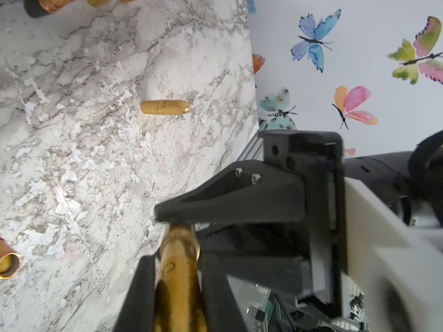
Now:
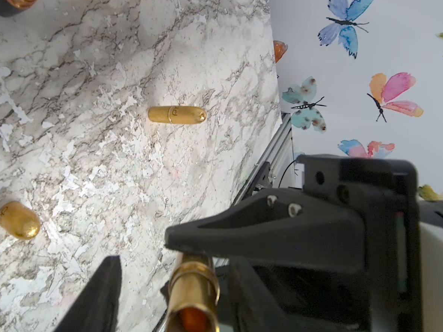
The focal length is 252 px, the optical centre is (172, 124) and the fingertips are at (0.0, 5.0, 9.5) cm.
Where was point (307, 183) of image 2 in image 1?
[266, 155]
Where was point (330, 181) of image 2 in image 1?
[282, 152]
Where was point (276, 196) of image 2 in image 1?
[242, 168]
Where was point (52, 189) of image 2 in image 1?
[61, 159]
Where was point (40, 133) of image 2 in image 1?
[54, 112]
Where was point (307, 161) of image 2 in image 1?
[266, 136]
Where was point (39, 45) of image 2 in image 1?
[57, 41]
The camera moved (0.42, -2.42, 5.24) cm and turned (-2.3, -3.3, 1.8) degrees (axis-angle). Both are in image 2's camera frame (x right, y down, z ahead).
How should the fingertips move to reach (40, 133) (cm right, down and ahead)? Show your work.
In image 1: (54, 112)
Lens distortion: small
With the camera's turn undone = (54, 112) rotated by (2.3, 3.3, -1.8) degrees = (71, 106)
Shift in x = 71 - 40 = 31 px
Pixels from centre = 71 - 172 = -101 px
Depth = (focal length * move right - pixels from centre * move ahead) / shift = (252 * 0.42 - (-101) * 5.24) / 31 = (105.84 - (-529.24)) / 31 = 635.08 / 31 = 20.5 cm
Right of the camera = (x - centre x) * depth / focal length = (40 - 172) * 20.5 / 252 = -10.7 cm
Down from the camera = (y - centre y) * depth / focal length = (133 - 124) * 20.5 / 252 = 0.7 cm
Offset = (right, down, depth) - fingertips = (-10.7, 0.7, 20.5) - (0.0, 5.0, 9.5) = (-10.7, -4.3, 11.0) cm
Between the fingers? no
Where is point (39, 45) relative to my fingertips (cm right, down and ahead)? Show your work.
In image 1: (57, 41)
Lens distortion: small
With the camera's turn undone = (57, 41) rotated by (2.3, 3.3, -1.8) degrees = (70, 35)
Shift in x = 70 - 39 = 31 px
Pixels from centre = 70 - 172 = -102 px
Depth = (focal length * move right - pixels from centre * move ahead) / shift = (252 * 0.42 - (-102) * 5.24) / 31 = (105.84 - (-534.48)) / 31 = 640.32 / 31 = 20.7 cm
Right of the camera: about -11.1 cm
Down from the camera: about -6.1 cm
Offset = (right, down, depth) - fingertips = (-11.1, -6.1, 20.7) - (0.0, 5.0, 9.5) = (-11.1, -11.1, 11.2) cm
Between the fingers? no
